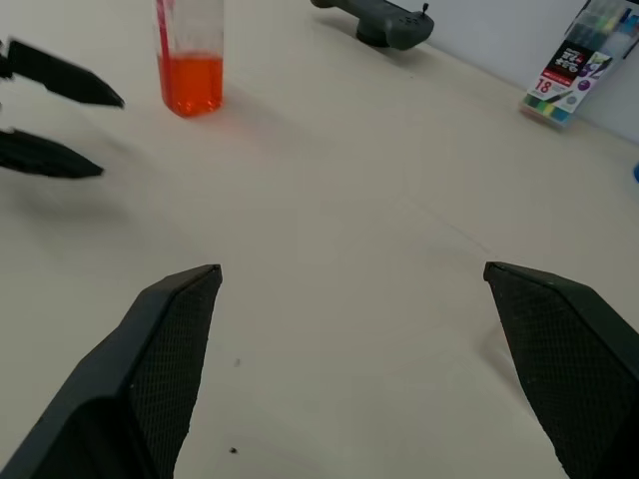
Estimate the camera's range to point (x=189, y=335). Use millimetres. 78 mm
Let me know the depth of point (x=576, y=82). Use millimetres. 485 mm
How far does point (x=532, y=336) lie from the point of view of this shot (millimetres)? 81 mm
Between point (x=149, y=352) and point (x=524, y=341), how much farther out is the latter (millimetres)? 22 mm
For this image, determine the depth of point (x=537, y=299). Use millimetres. 79 mm
